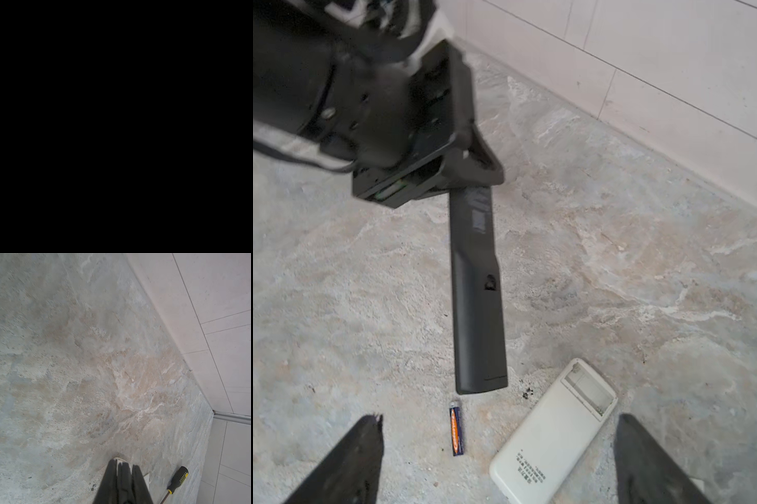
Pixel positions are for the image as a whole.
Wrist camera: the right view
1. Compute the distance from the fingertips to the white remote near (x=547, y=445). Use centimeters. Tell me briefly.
The fingertips are 25.7 cm from the white remote near (x=547, y=445).
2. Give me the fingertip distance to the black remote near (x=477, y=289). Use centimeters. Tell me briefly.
roughly 14.4 cm
